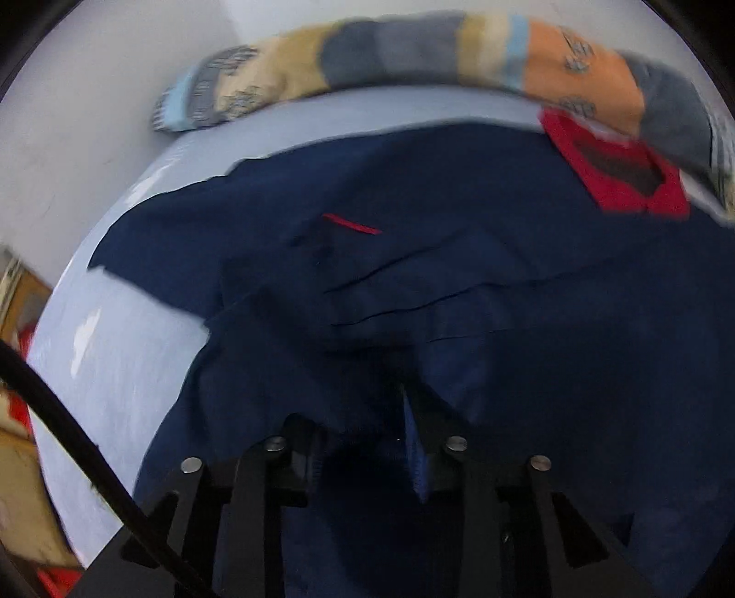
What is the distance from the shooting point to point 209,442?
4.46 inches

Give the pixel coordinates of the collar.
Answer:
[620,170]

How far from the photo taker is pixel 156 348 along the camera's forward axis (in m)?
0.178

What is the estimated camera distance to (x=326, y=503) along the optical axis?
0.094 m

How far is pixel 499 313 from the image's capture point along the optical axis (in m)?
0.114

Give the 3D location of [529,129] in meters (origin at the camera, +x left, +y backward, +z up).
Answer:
(-0.168, -0.201, 0.185)

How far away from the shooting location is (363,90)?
14.44 inches

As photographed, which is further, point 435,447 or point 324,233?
point 324,233

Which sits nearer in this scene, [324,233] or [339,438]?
[339,438]

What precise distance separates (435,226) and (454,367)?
7.9cm

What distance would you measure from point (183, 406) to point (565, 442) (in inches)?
7.18

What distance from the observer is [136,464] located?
13.2 centimetres

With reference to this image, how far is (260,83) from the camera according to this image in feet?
1.313

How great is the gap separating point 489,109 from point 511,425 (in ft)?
1.165

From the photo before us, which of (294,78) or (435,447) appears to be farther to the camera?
(294,78)

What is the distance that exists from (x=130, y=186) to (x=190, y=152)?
0.283 meters

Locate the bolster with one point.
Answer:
(414, 51)

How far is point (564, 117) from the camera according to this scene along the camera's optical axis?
19.1 centimetres

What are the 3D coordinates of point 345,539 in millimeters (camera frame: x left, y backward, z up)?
(6, -85, -85)
